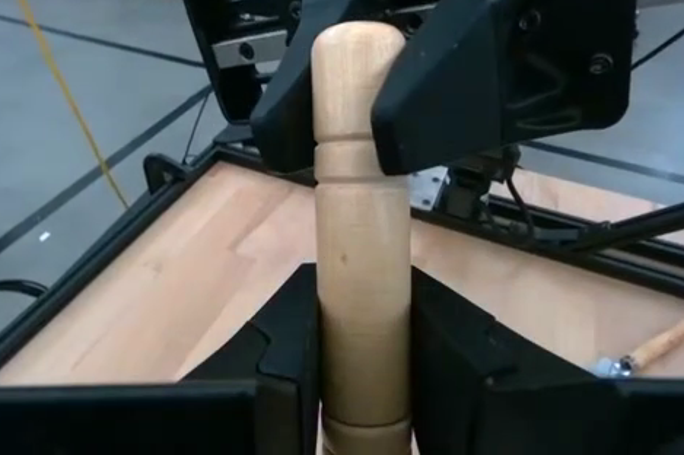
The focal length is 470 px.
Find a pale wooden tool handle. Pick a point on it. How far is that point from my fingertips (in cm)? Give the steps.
Where the fingertips would meet: pixel (349, 279), depth: about 11.0 cm
Pale wooden tool handle: pixel (362, 197), depth: about 8.1 cm
Forward = object depth - fingertip depth = 8.1 - 11.0 = -2.9 cm
Right of the fingertips: about 0.0 cm
Down from the fingertips: about -1.9 cm
Total distance = sqrt(forward^2 + right^2 + down^2) = sqrt((-2.9)^2 + 0.0^2 + (-1.9)^2) = 3.5 cm
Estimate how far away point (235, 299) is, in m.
0.534
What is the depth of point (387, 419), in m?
0.082
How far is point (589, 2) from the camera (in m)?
0.104
